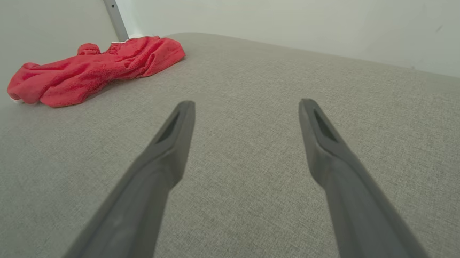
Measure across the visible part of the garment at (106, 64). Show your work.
Actual span: about 24.4 cm
Edges: (11, 97), (177, 41)
Span in pixels = sqrt((177 - 11)^2 + (97 - 41)^2) = 175 px
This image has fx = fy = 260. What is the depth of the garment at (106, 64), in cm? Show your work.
Depth = focal length * actual span / span in pixels = 260 * 24.4 / 175 = 36.3 cm
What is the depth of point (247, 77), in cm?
33.6
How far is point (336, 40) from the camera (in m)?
0.605
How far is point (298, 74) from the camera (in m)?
0.332
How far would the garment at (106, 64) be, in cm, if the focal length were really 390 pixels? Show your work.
Depth = focal length * actual span / span in pixels = 390 * 24.4 / 175 = 54.4 cm
